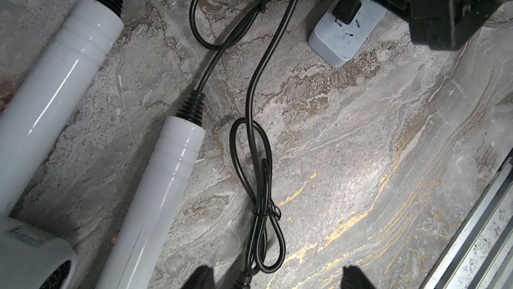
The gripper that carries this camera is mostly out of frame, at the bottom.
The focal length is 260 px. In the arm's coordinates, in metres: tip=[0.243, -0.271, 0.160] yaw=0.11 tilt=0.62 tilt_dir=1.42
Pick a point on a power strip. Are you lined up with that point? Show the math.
Power strip: pixel (336, 40)
Where the gripper would land if it went straight down: (251, 215)
Error right in the picture ≈ 0.074 m
Error up in the picture ≈ 0.148 m
Picture right, in the arm's axes = (cos(yaw), sin(yaw)) = (cos(0.11), sin(0.11)) = (0.994, 0.110)
Picture up, in the arm's axes = (-sin(yaw), cos(yaw)) = (-0.110, 0.994)
Move = error right * picture right + error up * picture up = 0.074 * (0.994, 0.110) + 0.148 * (-0.110, 0.994) = (0.057, 0.155) m
Goal = tip + move = (0.243, -0.271) + (0.057, 0.155) = (0.300, -0.116) m
Length of the move = sqrt(0.057^2 + 0.155^2) = 0.165 m
Lined up (within 0.02 m)? 0.165 >= 0.02, so no
